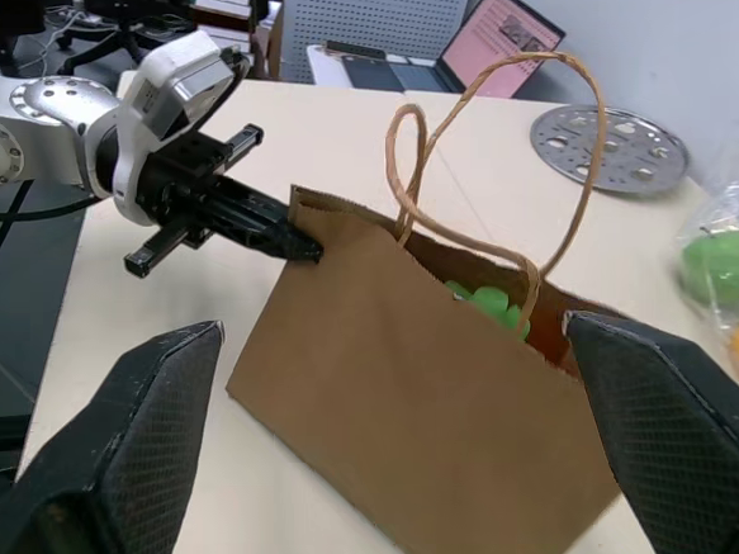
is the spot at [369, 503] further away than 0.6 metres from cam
No
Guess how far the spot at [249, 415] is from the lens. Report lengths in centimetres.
The spot at [249, 415] sits about 33.5 centimetres away.
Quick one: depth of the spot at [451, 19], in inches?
That's 46.6 inches.
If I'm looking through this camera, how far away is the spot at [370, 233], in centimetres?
25.3 centimetres from the camera.
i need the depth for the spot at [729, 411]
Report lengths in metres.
0.065 metres or so.
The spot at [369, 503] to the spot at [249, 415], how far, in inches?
I get 3.9 inches.
